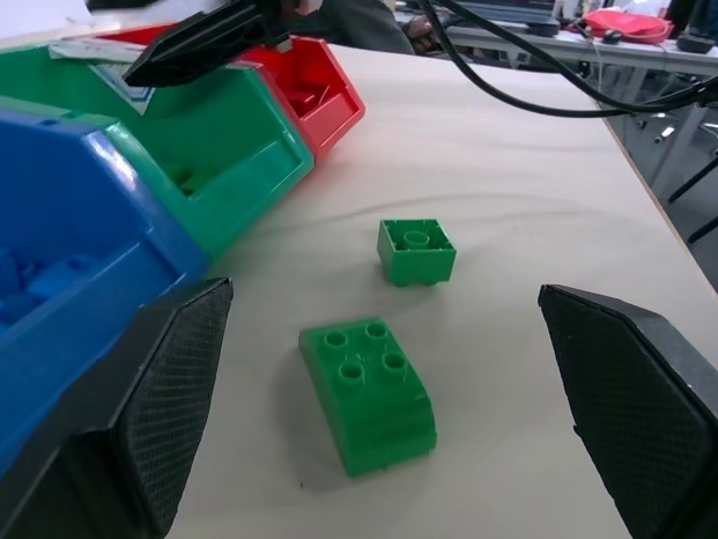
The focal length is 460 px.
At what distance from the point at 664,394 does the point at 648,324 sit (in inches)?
0.51

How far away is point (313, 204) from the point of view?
266mm

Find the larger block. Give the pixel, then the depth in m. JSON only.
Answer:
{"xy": [365, 393], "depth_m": 0.140}

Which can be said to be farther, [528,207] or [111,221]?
[528,207]

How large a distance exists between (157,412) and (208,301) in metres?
0.03

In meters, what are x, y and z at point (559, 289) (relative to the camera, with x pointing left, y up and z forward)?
(-0.043, -0.004, 0.098)

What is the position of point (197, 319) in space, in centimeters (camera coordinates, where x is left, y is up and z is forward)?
(2.9, -0.9, 8.1)

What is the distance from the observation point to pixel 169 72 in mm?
211

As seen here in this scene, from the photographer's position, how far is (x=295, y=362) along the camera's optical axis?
170 mm

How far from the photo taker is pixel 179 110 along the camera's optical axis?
0.24 m

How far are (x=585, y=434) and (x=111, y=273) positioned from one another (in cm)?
12.9

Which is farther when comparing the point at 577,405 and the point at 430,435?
the point at 430,435

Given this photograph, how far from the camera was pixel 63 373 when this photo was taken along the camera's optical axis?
0.374ft

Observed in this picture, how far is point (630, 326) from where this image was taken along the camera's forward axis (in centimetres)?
7.4

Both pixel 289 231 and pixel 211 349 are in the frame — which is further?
pixel 289 231

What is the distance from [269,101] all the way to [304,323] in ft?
0.39

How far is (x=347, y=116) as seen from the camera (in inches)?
12.50

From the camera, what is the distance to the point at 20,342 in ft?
0.36
